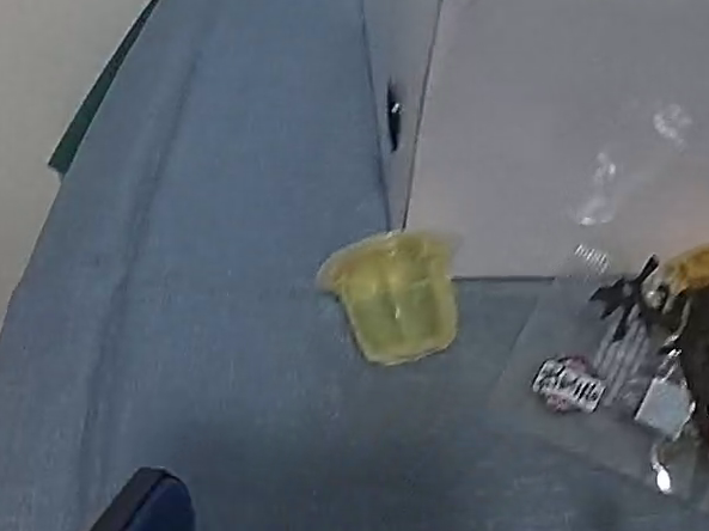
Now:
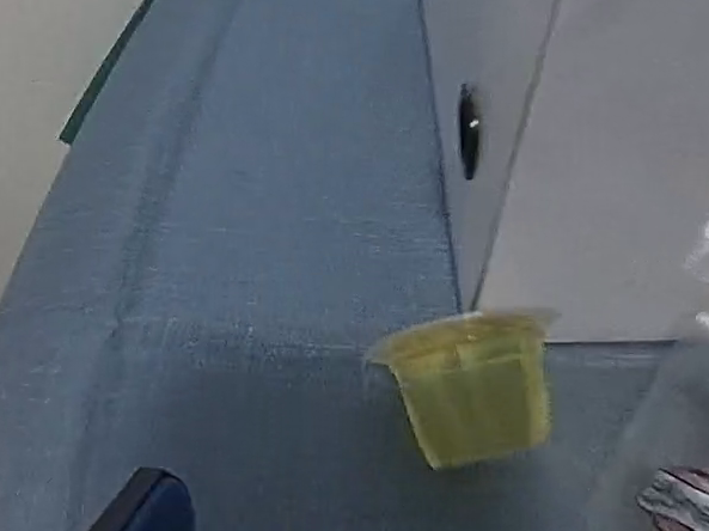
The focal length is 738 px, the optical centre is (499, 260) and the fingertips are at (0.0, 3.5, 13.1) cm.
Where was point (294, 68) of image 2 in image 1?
[260, 83]
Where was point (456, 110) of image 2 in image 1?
[385, 102]
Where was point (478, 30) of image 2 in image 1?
[397, 39]
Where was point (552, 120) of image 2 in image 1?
[444, 93]
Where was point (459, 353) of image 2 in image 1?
[388, 278]
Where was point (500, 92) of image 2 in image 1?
[411, 82]
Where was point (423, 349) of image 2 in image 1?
[361, 275]
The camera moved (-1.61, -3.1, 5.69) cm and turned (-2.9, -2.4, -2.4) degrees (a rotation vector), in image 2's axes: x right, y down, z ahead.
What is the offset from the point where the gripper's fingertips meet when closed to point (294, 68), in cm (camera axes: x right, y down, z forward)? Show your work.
Same point in image 1: (260, 83)
Lens distortion: too large to triangulate
Estimated depth: about 27.7 cm
Right of the camera: about -8.1 cm
Down from the camera: about -7.6 cm
Offset = (right, down, depth) - fingertips = (-8.1, -7.6, 27.7) - (0.0, 3.5, 13.1) = (-8.1, -11.1, 14.6) cm
Would closing now pinch that exact spot? no
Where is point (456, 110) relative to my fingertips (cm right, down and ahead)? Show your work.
Same point in image 1: (385, 102)
Lens distortion: too large to triangulate
Estimated depth: about 22.9 cm
Right of the camera = (x - centre x) * depth / focal length = (456 - 499) * 22.9 / 738 = -1.3 cm
Down from the camera = (y - centre y) * depth / focal length = (110 - 260) * 22.9 / 738 = -4.7 cm
Offset = (right, down, depth) - fingertips = (-1.3, -4.7, 22.9) - (0.0, 3.5, 13.1) = (-1.3, -8.2, 9.8) cm
Would closing now pinch that exact spot? no
